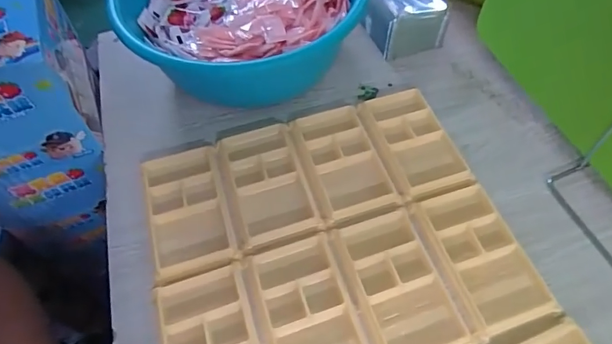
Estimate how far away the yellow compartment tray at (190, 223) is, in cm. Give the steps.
Edges: (171, 154), (199, 273)
Real span ≈ 12.1 cm
Span in pixels = sqrt((199 - 171)^2 + (273 - 154)^2) = 122 px
Focal length ≈ 420 px
Distance = focal length * real span / span in pixels = 420 * 12.1 / 122 = 41.7 cm
